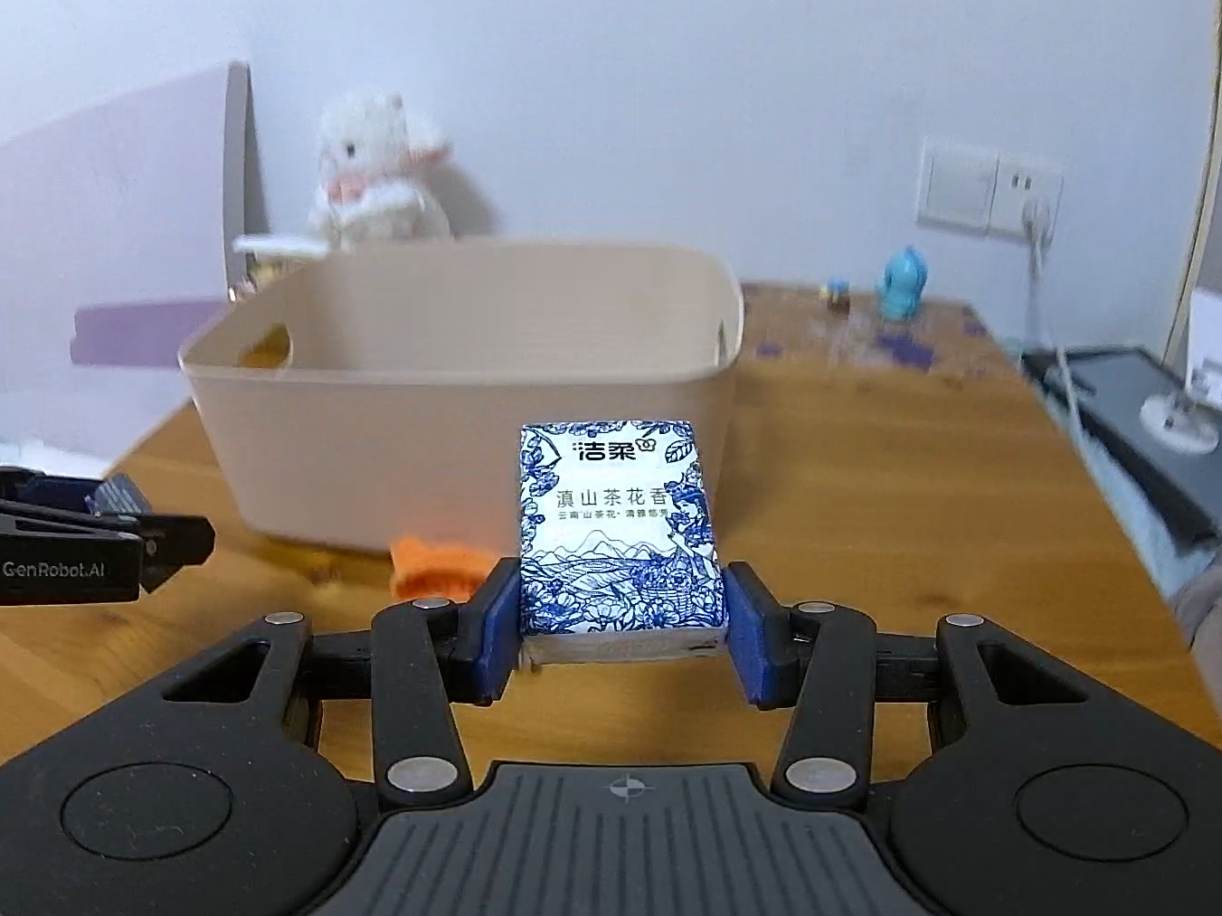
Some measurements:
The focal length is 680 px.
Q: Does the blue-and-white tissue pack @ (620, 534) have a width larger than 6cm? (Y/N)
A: N
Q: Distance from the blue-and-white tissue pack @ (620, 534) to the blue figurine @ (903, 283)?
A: 59.4cm
